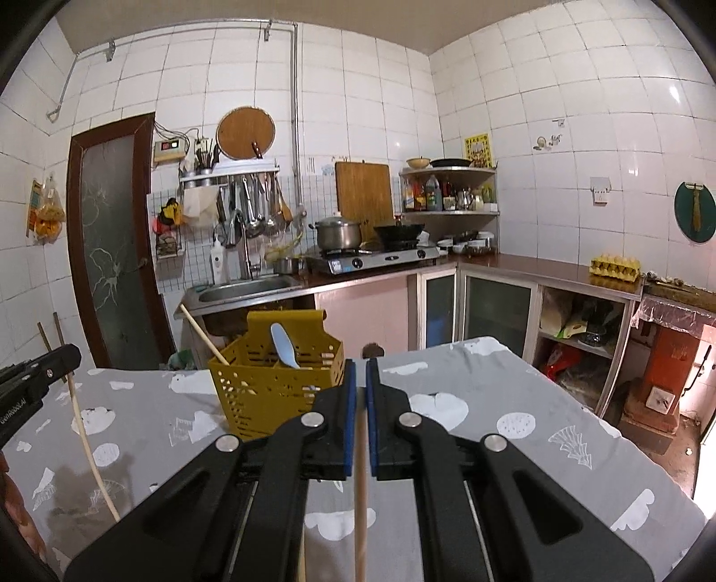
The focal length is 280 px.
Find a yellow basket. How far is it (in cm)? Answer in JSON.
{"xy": [262, 392], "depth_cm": 27.8}
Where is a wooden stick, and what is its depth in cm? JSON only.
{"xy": [205, 338], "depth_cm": 29.1}
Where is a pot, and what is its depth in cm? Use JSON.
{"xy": [339, 233], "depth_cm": 139.2}
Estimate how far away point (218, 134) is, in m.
1.272
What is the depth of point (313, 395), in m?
0.272
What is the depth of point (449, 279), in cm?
159.5
